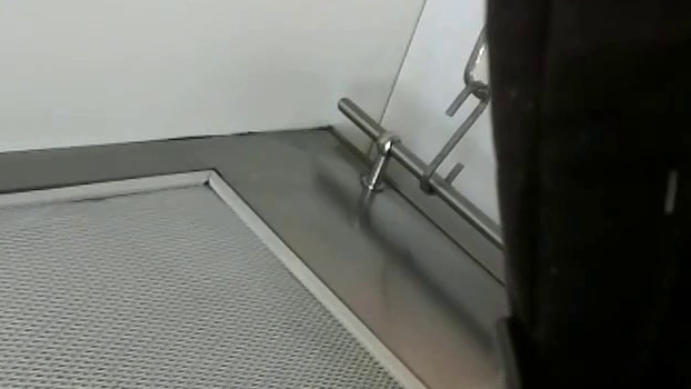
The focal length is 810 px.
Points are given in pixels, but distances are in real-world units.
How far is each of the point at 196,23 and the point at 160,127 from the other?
0.062 meters

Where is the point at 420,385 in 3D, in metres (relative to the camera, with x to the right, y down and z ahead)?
(0.035, 0.088, 0.370)

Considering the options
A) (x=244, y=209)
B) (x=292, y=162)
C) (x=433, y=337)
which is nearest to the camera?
(x=433, y=337)

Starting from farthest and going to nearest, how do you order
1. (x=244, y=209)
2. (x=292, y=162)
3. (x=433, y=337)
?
(x=292, y=162)
(x=244, y=209)
(x=433, y=337)

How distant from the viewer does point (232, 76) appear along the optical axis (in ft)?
1.535

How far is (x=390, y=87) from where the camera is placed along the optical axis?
21.59 inches

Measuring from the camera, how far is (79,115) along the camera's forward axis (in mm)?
425

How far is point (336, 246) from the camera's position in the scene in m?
0.441

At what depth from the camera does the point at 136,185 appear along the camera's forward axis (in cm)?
42.7

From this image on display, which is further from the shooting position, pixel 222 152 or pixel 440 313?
pixel 222 152

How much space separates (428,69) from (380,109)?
50 millimetres

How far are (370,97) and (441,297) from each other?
0.167 metres

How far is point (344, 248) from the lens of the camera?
444 mm

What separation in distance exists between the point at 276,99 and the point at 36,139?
139mm

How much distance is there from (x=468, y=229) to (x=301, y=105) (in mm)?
130

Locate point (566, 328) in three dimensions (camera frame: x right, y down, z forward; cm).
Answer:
(3.5, 2.1, 12.5)

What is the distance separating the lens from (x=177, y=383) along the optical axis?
0.330m

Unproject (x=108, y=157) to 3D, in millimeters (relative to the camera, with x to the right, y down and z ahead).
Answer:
(-122, -18, 437)

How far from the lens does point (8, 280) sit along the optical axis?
34.7 cm

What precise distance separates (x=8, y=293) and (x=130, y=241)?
0.212 ft

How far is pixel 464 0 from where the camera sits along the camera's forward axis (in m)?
0.492

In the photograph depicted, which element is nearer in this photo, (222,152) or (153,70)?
(153,70)
